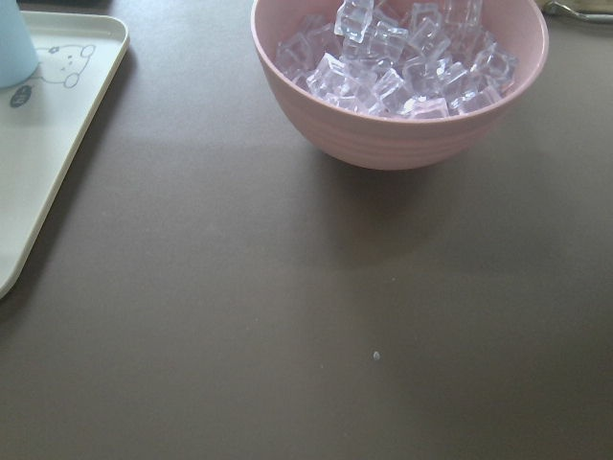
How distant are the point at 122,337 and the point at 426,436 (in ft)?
0.641

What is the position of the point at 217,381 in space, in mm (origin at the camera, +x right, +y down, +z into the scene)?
(-54, 91, 270)

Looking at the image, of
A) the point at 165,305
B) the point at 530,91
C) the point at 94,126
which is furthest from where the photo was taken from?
the point at 530,91

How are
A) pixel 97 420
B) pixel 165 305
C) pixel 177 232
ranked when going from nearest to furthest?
pixel 97 420, pixel 165 305, pixel 177 232

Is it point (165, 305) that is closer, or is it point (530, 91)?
point (165, 305)

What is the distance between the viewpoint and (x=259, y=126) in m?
0.379

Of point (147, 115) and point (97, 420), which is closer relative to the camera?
point (97, 420)

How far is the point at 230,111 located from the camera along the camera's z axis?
0.387 metres

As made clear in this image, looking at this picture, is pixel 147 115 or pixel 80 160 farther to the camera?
pixel 147 115

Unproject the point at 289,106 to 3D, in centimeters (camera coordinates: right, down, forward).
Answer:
(-1.2, -8.5, 30.0)

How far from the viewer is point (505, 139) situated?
37.8 cm

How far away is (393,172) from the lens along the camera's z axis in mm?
357

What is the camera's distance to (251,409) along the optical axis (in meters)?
0.263

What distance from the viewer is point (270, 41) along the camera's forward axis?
32.5 centimetres

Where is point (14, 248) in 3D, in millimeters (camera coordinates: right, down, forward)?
(-204, 11, 310)

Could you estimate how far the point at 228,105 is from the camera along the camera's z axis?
390mm

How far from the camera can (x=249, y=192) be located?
34.4cm

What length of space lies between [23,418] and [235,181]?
20.5cm

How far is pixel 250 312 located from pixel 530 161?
0.845ft

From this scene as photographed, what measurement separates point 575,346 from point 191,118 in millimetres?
335

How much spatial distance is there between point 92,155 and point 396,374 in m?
0.285

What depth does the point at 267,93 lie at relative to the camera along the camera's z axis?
1.307ft

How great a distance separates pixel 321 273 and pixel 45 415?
18.7 cm
